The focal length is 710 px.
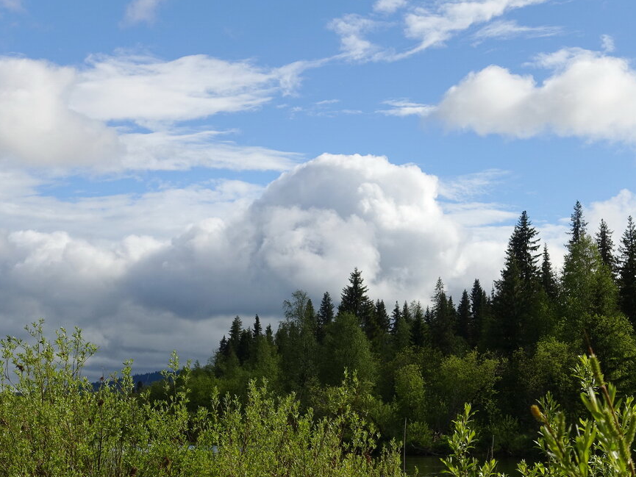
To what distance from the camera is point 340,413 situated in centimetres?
778

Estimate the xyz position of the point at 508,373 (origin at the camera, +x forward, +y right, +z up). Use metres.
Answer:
(50.02, 13.34, -9.43)

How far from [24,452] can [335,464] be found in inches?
121

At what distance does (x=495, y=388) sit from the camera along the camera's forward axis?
5006 cm

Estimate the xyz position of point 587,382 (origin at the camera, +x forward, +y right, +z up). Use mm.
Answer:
(2521, 953, -509)

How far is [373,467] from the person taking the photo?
953 centimetres

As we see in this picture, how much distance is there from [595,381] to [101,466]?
20.7ft

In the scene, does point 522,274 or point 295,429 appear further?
point 522,274

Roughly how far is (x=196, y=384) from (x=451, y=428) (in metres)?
42.4

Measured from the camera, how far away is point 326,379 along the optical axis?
208 ft

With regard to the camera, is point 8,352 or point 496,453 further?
point 496,453

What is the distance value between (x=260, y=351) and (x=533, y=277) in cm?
2869

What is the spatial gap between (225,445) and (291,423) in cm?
152

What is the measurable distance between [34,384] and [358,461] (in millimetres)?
3850

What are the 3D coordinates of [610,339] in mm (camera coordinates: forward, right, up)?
(45070, 18482, -6411)

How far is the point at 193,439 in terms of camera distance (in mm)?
8333

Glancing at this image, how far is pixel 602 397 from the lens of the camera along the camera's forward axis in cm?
167

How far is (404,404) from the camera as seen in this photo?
5250cm

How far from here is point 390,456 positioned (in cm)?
968

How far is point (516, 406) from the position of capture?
47.8 m

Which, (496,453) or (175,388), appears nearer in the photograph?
(175,388)

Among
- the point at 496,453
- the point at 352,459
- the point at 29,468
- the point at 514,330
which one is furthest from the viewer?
the point at 514,330

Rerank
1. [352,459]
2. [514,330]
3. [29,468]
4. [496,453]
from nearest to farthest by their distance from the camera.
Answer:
1. [29,468]
2. [352,459]
3. [496,453]
4. [514,330]
